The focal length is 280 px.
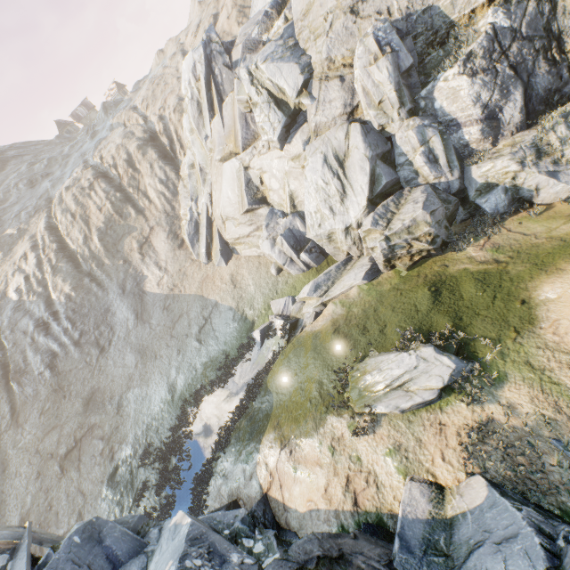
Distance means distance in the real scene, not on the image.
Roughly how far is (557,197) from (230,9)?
127 feet

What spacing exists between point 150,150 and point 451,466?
1511 inches

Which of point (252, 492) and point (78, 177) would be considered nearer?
point (252, 492)

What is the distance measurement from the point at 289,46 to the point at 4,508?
118ft

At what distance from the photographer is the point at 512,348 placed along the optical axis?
815cm

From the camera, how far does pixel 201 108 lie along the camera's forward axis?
75.5 ft

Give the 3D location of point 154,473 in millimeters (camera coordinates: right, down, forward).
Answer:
(-7733, 11164, 16891)

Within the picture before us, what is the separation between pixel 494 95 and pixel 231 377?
60.4ft

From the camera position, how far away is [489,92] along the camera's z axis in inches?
442

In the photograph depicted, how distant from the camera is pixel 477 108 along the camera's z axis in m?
11.5

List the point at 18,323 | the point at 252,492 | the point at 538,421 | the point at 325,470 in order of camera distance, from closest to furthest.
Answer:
the point at 538,421, the point at 325,470, the point at 252,492, the point at 18,323

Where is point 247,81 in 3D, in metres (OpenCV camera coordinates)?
(-2.33, -12.55, 17.58)

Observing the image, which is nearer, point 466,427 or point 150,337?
point 466,427

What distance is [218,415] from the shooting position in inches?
650

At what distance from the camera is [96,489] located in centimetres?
1820

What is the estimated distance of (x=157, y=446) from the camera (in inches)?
704

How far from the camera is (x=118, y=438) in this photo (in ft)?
64.5

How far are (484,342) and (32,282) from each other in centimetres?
4178

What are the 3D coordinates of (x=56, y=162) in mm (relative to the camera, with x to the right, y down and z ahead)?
(-42959, -23029, 53594)

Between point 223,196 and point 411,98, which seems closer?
point 411,98

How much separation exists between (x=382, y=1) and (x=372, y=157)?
268 inches

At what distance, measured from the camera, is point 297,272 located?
60.0 feet

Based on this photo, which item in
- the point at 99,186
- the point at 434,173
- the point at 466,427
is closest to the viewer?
the point at 466,427
